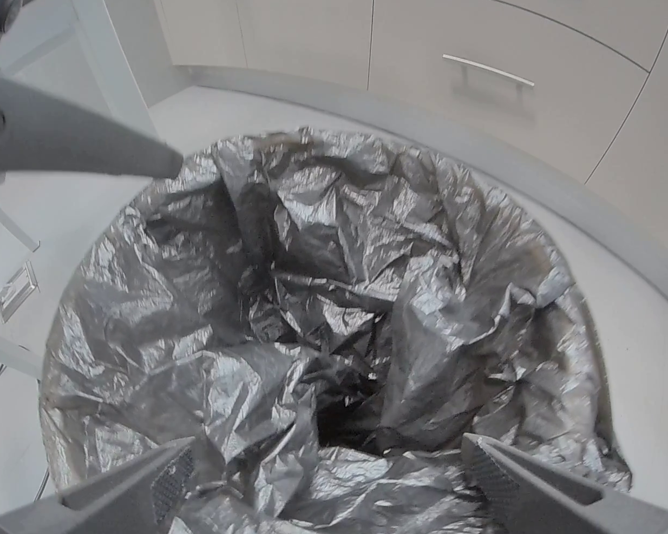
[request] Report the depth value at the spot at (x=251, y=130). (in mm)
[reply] 686
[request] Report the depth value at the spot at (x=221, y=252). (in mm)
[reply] 172
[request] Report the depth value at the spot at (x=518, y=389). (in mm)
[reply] 94
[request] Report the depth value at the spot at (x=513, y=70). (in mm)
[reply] 362
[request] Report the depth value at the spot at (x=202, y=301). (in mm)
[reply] 170
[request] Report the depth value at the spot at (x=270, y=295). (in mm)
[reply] 201
